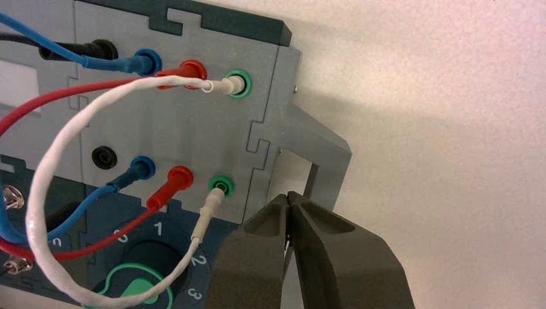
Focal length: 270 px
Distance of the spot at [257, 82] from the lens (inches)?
~5.3 in
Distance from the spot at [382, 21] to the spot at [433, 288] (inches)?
~7.4 in
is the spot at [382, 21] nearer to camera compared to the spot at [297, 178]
Yep
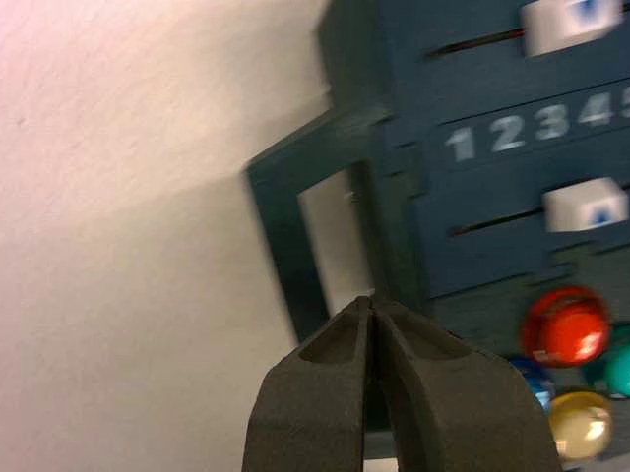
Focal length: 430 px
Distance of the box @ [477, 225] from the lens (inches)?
~5.5 in
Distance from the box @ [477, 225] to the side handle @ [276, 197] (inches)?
~2.6 in
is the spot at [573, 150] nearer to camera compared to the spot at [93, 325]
Yep
